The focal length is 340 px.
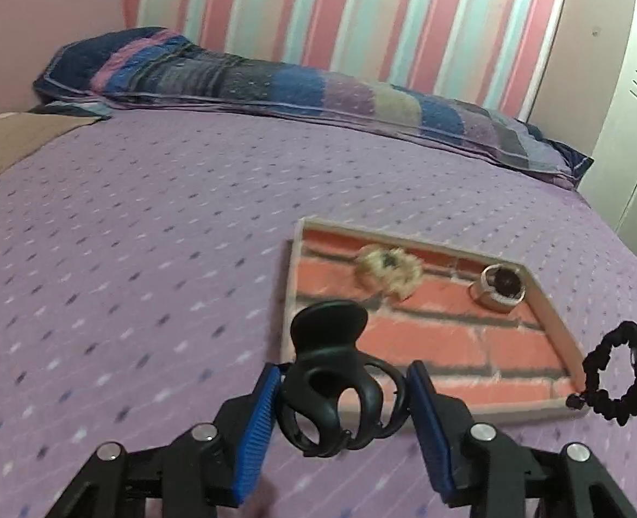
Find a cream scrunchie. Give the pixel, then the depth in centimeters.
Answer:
[390,270], 36.9 centimeters

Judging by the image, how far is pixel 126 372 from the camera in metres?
0.220

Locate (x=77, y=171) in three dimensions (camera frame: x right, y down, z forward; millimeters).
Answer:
(-448, -168, 489)

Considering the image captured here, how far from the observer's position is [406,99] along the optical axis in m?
1.015

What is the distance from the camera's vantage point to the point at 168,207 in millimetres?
439

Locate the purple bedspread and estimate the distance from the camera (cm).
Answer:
[124,278], 30.7 cm

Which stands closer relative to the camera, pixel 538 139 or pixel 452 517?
pixel 452 517

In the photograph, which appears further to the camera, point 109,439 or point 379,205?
point 379,205

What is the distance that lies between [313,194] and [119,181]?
332 mm

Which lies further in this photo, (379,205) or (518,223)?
(518,223)

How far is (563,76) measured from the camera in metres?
1.177

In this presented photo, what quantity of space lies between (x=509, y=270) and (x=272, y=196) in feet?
1.170

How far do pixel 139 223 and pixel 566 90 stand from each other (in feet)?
5.971

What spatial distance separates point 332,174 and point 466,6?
1444 mm

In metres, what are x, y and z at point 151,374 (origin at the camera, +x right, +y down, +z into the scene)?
(-0.131, 0.087, 0.226)

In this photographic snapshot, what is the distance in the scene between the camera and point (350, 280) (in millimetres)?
367

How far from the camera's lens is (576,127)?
111.5cm

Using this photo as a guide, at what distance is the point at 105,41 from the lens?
954 millimetres

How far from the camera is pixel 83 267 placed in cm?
30.6
